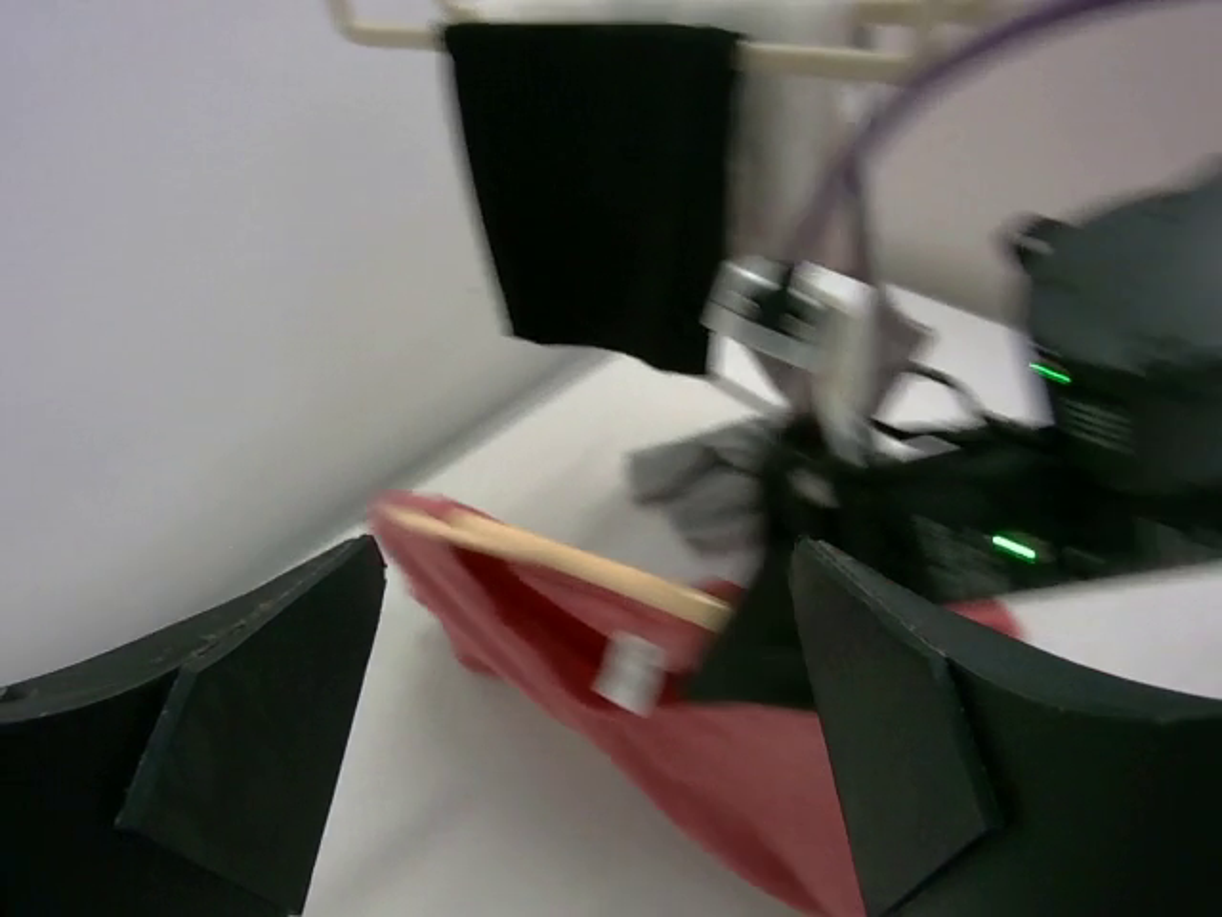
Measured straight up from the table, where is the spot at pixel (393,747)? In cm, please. 0.0 cm
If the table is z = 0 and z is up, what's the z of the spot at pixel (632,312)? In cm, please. 29.9 cm
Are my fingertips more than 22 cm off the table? Yes
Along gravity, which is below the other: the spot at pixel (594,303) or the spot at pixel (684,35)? The spot at pixel (594,303)
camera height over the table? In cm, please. 56.3 cm
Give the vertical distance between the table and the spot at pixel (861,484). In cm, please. 37.8 cm
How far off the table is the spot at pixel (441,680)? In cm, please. 0.0 cm
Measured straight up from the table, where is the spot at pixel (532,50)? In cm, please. 44.8 cm
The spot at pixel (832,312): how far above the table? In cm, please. 42.3 cm
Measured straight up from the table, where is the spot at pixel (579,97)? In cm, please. 42.4 cm
